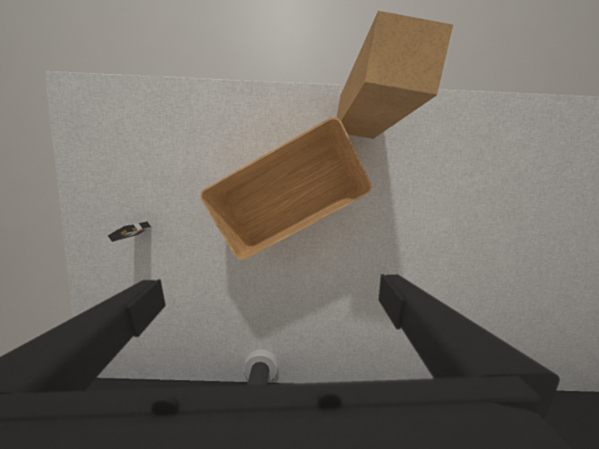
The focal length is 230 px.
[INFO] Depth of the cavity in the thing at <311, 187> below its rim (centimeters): 13.2
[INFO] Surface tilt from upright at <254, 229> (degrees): 90
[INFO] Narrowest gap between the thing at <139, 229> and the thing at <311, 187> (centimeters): 19.6
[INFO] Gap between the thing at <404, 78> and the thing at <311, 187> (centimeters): 1.6
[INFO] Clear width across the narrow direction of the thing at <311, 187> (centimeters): 14.4
